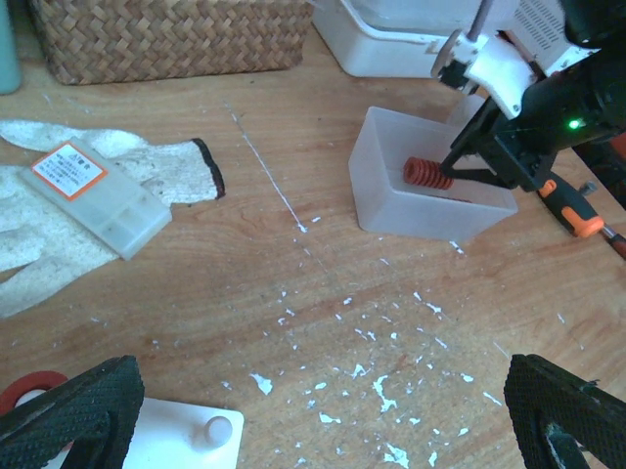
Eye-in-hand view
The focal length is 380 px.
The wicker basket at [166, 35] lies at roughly 34.7 cm from the camera.
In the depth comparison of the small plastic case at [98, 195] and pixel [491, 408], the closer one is the small plastic case at [98, 195].
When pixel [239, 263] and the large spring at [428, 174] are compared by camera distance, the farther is the large spring at [428, 174].
